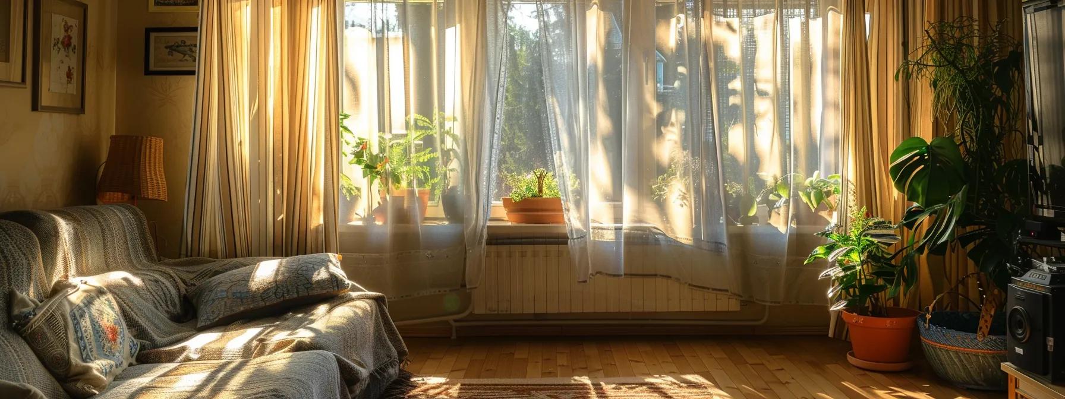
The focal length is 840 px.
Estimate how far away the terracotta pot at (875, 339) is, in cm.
363.3
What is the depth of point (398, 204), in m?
3.930
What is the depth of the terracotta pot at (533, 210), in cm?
411.7
